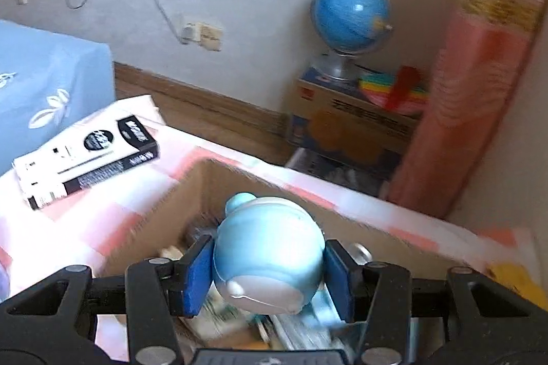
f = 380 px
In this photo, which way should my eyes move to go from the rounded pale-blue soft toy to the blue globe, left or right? Right.
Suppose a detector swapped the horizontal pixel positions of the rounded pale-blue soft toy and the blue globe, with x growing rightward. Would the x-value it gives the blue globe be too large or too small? Too small.
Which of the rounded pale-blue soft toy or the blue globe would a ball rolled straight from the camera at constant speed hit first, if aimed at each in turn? The rounded pale-blue soft toy.
